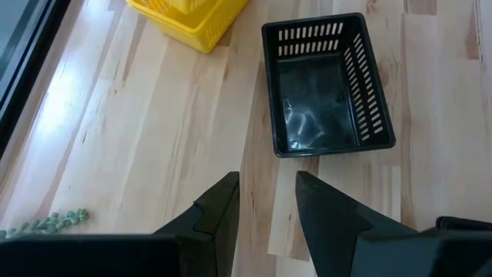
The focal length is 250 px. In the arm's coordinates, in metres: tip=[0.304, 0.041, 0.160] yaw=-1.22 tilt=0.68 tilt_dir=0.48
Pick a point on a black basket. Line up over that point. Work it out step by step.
Black basket: at (328, 108)
Where the gripper would land: (275, 208)
Error right in the image ~ 0.070 m
Error up in the image ~ 0.117 m
Image right, in the arm's axes = (cos(yaw), sin(yaw)) = (cos(-1.22), sin(-1.22)) = (0.344, -0.939)
Image up, in the arm's axes = (-sin(yaw), cos(yaw)) = (0.939, 0.344)
Move = error right * image right + error up * image up = 0.070 * (0.344, -0.939) + 0.117 * (0.939, 0.344) = (0.134, -0.025) m
Goal = tip + move = (0.304, 0.041) + (0.134, -0.025) = (0.438, 0.016) m
Length of the move = sqrt(0.134**2 + (-0.025)**2) = 0.136 m
Lined up to begin with (within 0.02 m)? 0.136 >= 0.02, so no
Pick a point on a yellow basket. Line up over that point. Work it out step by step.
Yellow basket: at (194, 31)
Where the gripper would land: (275, 208)
Error right in the image ~ -0.086 m
Error up in the image ~ 0.199 m
Image right, in the arm's axes = (cos(yaw), sin(yaw)) = (cos(-1.22), sin(-1.22)) = (0.344, -0.939)
Image up, in the arm's axes = (-sin(yaw), cos(yaw)) = (0.939, 0.344)
Move = error right * image right + error up * image up = -0.086 * (0.344, -0.939) + 0.199 * (0.939, 0.344) = (0.157, 0.149) m
Goal = tip + move = (0.304, 0.041) + (0.157, 0.149) = (0.461, 0.190) m
Length of the move = sqrt(0.157**2 + 0.149**2) = 0.216 m
Lined up to begin with (within 0.02 m)? 0.216 >= 0.02, so no
